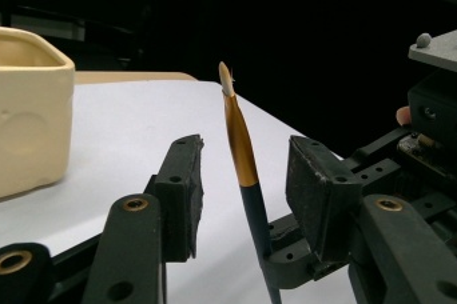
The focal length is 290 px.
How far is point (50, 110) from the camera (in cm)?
20.8
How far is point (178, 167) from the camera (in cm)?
8.1
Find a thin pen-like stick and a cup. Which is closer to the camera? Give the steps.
Thin pen-like stick: pixel (238, 135), depth: about 9.2 cm
Cup: pixel (8, 74), depth: about 17.6 cm
Comparison: 9.2 < 17.6
Closer: thin pen-like stick
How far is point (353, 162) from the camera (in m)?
0.166
